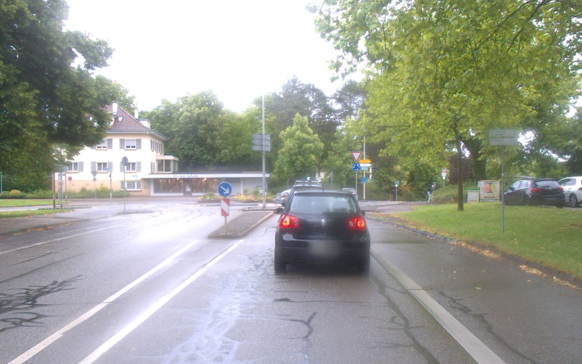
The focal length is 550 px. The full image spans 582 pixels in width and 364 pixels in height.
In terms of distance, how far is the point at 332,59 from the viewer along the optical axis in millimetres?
13094

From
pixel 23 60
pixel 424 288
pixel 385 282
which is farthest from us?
pixel 23 60

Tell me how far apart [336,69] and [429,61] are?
3.29m

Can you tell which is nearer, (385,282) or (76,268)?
(385,282)

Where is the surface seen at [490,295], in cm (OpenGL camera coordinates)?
(294, -159, -797)

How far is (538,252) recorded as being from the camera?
38.0 ft

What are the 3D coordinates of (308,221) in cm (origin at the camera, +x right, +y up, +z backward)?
(29, -64, -925)

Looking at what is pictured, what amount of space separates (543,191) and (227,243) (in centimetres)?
1805

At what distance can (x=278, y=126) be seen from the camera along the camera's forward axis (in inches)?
3125

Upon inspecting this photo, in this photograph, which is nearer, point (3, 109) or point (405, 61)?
point (405, 61)

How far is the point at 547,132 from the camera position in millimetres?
40049

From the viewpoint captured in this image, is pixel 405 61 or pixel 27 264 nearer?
pixel 27 264

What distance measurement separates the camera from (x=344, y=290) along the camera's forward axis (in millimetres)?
8344

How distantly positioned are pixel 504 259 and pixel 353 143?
64.8 metres

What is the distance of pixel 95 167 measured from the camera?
263 ft

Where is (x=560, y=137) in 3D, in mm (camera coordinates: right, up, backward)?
(19603, 3040, -39192)

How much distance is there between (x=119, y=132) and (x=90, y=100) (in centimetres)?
5735

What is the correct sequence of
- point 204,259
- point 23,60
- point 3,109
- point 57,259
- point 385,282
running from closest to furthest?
point 385,282 < point 204,259 < point 57,259 < point 3,109 < point 23,60

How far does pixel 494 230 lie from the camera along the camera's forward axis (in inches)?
624

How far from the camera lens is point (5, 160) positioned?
84.8ft

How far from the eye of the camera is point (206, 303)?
725cm

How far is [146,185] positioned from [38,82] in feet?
188

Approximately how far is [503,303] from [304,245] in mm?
3269
